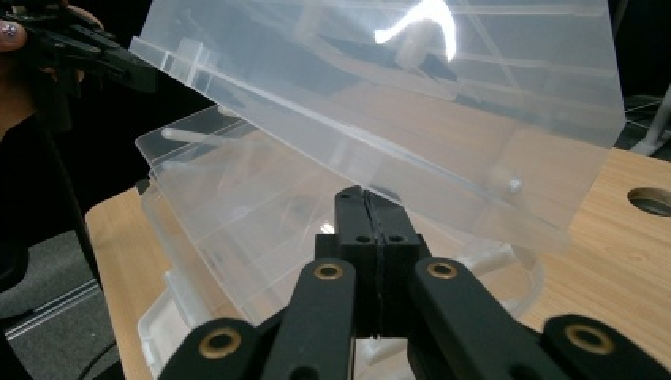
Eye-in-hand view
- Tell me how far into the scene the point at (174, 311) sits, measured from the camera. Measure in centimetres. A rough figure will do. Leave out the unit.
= 26
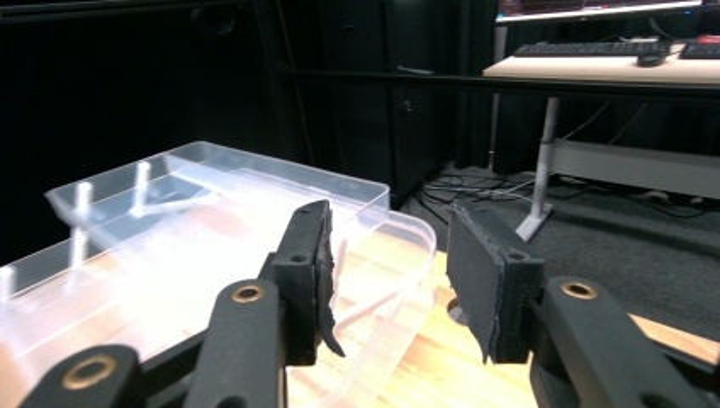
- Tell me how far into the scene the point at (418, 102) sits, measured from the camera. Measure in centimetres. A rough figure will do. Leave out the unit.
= 175
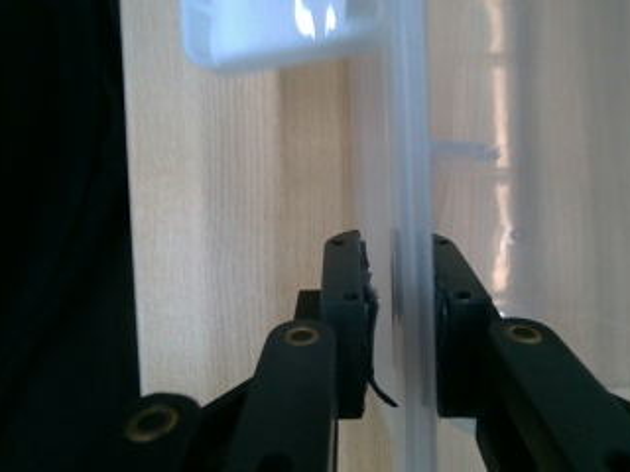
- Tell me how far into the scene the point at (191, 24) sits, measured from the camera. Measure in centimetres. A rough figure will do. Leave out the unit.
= 10
